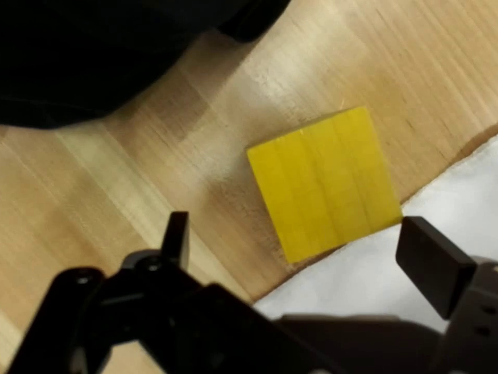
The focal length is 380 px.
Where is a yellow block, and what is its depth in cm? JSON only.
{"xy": [320, 173], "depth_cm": 15.3}
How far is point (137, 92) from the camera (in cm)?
19.5
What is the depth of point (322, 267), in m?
0.209
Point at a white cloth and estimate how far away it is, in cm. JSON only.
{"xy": [486, 203], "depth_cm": 19.0}
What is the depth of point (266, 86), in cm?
19.9
